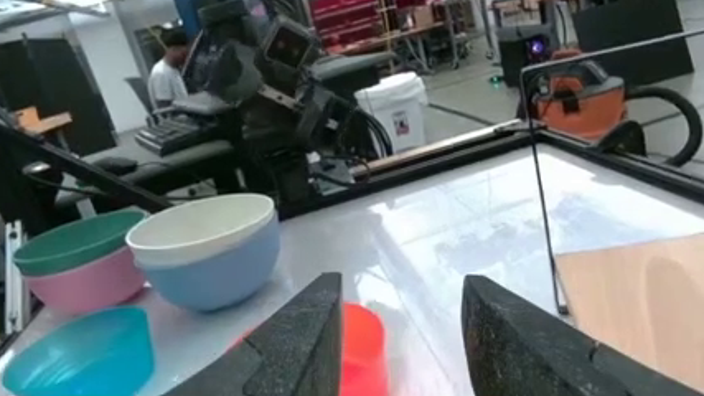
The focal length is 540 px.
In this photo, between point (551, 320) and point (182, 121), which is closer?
point (551, 320)

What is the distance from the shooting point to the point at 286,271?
59.4 centimetres

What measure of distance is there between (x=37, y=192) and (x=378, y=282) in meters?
0.494

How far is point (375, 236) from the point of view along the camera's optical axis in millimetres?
621

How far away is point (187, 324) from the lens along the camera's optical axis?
1.749 ft

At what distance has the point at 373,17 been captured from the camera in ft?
14.149

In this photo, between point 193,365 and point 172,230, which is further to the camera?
point 172,230

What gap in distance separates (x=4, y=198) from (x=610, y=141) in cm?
75.9

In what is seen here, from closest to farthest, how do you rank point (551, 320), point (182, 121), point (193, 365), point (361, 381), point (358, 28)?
point (551, 320), point (361, 381), point (193, 365), point (182, 121), point (358, 28)

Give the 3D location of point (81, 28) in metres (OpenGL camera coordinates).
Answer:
(-2.046, 1.277, -4.052)

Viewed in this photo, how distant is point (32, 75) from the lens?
10.952ft

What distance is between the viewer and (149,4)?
4.129 meters

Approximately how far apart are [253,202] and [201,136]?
2.327ft

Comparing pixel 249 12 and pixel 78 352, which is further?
pixel 249 12

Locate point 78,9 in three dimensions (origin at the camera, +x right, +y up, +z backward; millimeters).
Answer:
(-2015, 1388, -3942)

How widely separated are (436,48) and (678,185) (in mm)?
4278

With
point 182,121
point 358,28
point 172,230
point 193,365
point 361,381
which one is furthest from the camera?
point 358,28

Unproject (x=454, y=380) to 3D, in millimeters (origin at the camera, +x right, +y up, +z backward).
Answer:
(70, -125, -363)

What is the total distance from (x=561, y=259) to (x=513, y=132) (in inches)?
18.26

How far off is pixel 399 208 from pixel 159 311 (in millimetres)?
310

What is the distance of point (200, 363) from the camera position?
45.8cm

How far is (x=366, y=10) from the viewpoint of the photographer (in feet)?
14.065

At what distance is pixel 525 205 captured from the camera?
599mm
